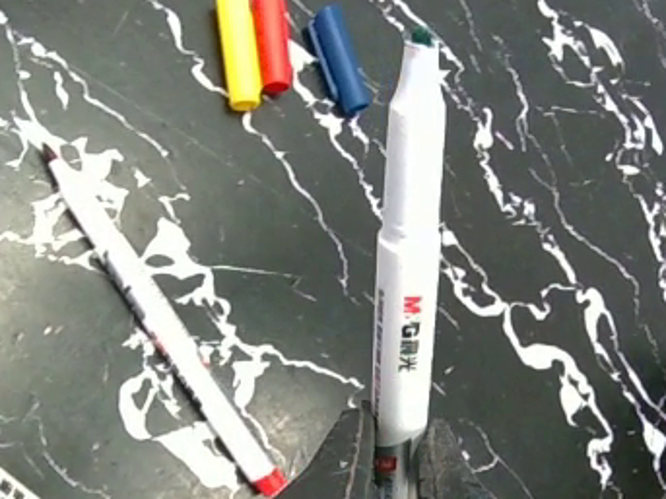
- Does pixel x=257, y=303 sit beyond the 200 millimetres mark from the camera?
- Yes.
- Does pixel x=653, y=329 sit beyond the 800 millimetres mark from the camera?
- No.
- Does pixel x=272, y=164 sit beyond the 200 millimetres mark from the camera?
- Yes.
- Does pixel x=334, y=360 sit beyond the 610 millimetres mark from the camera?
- No.
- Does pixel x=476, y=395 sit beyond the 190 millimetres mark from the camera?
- Yes.
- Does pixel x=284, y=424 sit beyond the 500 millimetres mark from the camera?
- No.
